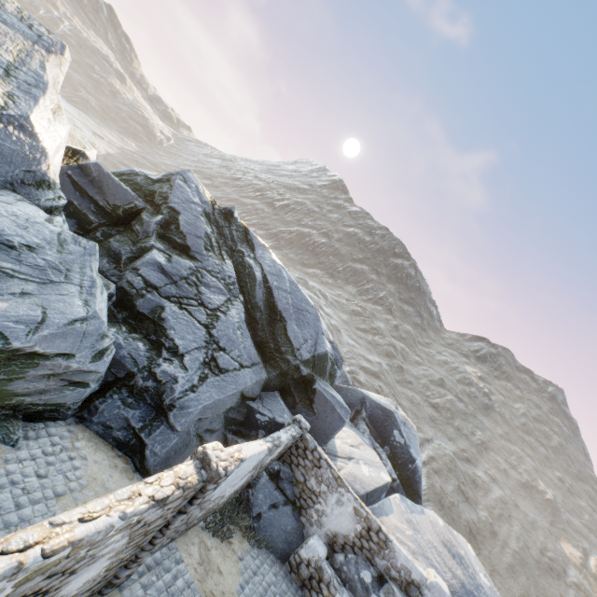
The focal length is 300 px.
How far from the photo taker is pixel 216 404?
9.59 meters

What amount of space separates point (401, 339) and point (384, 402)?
182 ft

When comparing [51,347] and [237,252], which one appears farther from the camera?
[237,252]

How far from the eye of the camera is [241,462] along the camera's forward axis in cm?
682

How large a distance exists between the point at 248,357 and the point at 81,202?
9519mm

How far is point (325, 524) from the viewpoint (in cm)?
1041

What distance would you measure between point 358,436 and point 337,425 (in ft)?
14.2

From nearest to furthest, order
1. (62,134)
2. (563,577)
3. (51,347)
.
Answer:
(51,347) → (62,134) → (563,577)

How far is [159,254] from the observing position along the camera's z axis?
1102 cm

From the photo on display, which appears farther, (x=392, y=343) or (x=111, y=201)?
(x=392, y=343)

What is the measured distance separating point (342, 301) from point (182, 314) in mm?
60295

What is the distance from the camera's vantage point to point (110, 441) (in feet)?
27.2

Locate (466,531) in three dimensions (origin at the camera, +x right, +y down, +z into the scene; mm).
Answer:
(17116, 23659, 30344)

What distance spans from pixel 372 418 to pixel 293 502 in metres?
10.1

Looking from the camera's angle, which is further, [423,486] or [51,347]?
[423,486]

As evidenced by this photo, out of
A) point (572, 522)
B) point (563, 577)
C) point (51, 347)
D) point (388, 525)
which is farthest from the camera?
point (572, 522)

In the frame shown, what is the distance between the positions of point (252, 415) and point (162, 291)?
19.6 feet

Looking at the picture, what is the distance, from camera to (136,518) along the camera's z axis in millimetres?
4191

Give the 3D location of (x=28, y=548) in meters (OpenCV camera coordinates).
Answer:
(-2.73, 2.53, 3.02)

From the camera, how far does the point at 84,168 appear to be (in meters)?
12.4

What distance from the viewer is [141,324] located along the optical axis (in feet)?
31.5

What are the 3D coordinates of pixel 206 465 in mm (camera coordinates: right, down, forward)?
(-1740, 3153, 5652)

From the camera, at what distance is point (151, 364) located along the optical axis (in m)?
8.91
